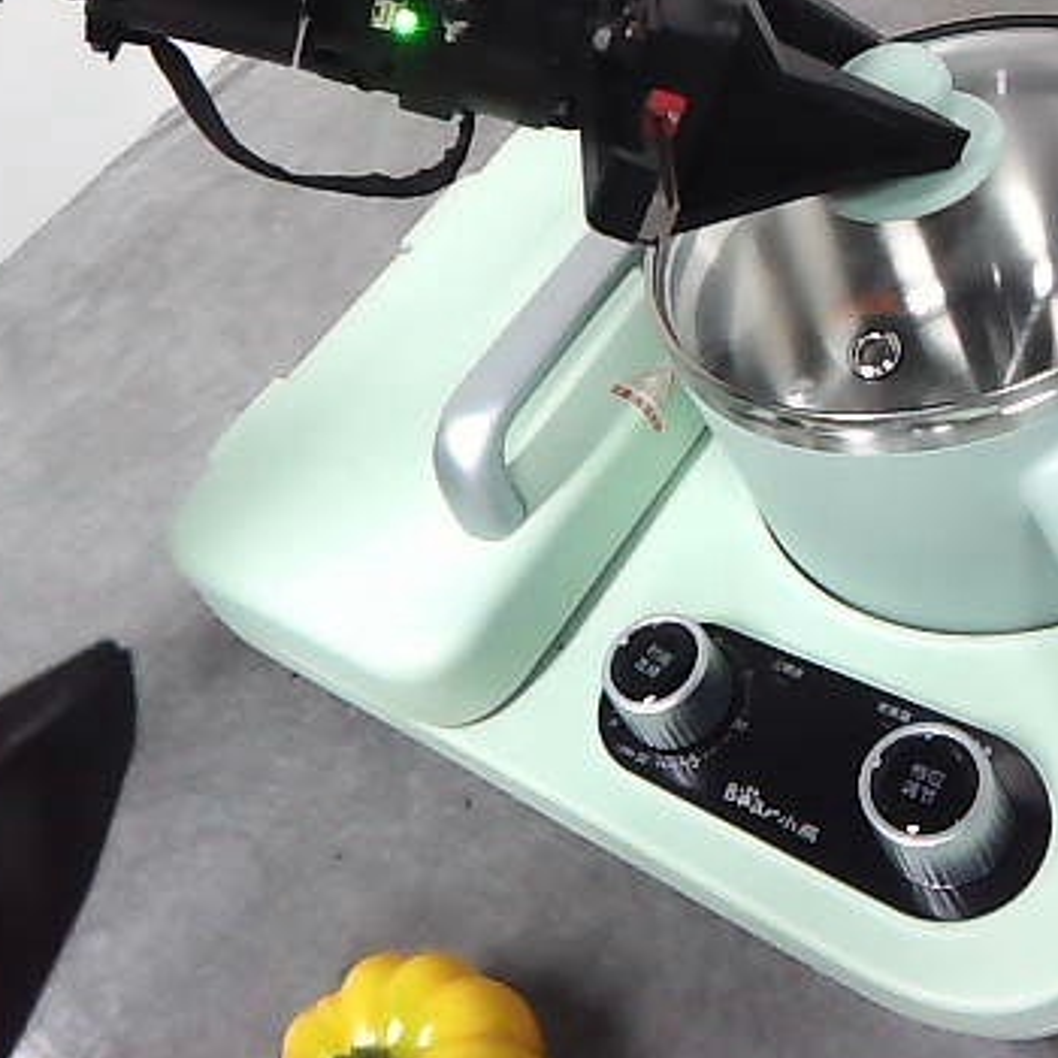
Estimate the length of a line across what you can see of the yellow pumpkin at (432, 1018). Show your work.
Physical span: about 6.8 cm
Edge pixels: (294, 1018), (533, 1018)
Apparent span = 533 - 294 = 239 px
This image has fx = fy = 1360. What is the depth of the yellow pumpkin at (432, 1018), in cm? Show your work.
Depth = focal length * physical span / apparent span = 1360 * 6.8 / 239 = 38.7 cm
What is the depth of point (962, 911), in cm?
32.0
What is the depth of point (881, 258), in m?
0.367
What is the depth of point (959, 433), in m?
0.313
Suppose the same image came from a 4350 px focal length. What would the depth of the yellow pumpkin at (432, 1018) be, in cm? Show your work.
Depth = focal length * physical span / apparent span = 4350 * 6.8 / 239 = 123.8 cm
